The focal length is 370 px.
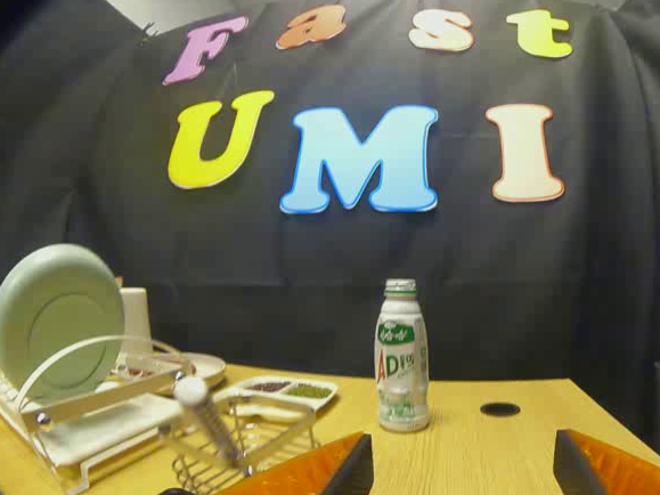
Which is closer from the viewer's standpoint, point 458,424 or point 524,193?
point 458,424

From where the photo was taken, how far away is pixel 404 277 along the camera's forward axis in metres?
0.754

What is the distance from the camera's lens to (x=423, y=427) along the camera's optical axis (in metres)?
0.388

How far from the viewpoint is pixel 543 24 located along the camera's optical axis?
0.819 m

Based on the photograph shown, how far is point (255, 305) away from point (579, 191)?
76.9 cm

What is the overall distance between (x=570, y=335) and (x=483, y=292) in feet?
0.685

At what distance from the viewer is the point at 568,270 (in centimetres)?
63.6

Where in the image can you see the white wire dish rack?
(74, 414)

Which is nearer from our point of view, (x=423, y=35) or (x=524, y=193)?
(x=524, y=193)

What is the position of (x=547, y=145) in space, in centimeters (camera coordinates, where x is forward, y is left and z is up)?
(72.2, -46.9, 28.7)

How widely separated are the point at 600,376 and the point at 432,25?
1162 millimetres

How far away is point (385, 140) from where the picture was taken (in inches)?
32.86

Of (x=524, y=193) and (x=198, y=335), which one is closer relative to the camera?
(x=524, y=193)

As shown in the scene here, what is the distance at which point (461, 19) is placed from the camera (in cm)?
89.4

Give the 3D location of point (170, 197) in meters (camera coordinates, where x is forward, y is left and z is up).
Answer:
(0.957, 0.452, 0.161)

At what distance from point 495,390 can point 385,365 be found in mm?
247

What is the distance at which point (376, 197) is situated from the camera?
0.807m

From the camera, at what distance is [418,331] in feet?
1.321
